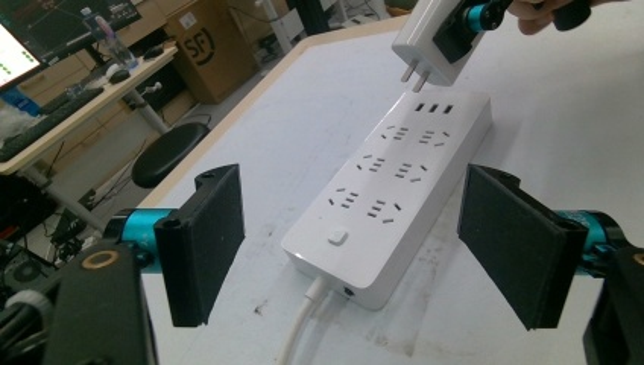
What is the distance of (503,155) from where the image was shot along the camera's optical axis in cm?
27.4

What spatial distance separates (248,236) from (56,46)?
5.084 feet

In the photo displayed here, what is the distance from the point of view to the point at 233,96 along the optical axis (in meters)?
2.521

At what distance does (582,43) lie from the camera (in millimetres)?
342

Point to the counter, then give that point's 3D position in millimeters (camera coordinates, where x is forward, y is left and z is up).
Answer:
[251, 107], at (545, 117, 125)

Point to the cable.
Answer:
(299,326)

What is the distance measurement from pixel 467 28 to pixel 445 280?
15.9 centimetres

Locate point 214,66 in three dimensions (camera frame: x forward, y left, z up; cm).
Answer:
(243.0, 79.4, 86.0)

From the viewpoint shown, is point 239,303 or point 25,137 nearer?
point 239,303

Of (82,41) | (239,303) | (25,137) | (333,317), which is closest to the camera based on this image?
(333,317)

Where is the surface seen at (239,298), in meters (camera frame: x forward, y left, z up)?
(0.270, 0.068, -0.095)

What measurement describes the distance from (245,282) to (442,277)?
0.159 metres

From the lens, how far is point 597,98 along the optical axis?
11.06 inches

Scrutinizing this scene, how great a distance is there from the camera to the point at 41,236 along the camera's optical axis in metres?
1.914

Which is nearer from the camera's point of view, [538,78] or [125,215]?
[125,215]

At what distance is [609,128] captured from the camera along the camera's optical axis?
0.255m

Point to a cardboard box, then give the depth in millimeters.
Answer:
(201, 49), 2327 millimeters

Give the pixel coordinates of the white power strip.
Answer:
(391,195)

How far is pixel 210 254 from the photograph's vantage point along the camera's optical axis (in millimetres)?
81

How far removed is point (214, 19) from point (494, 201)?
269.2cm

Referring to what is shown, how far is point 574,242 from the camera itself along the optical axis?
0.066m
